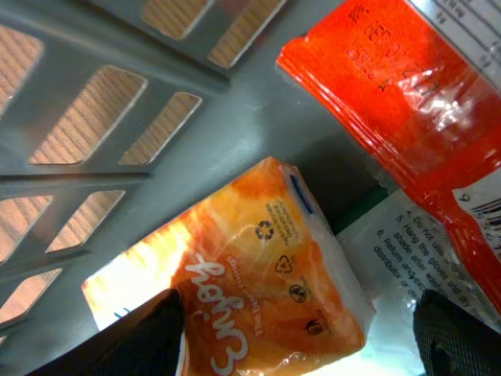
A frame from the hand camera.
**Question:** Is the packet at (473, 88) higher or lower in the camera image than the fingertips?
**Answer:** higher

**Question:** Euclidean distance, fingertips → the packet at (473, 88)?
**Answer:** 0.071 m

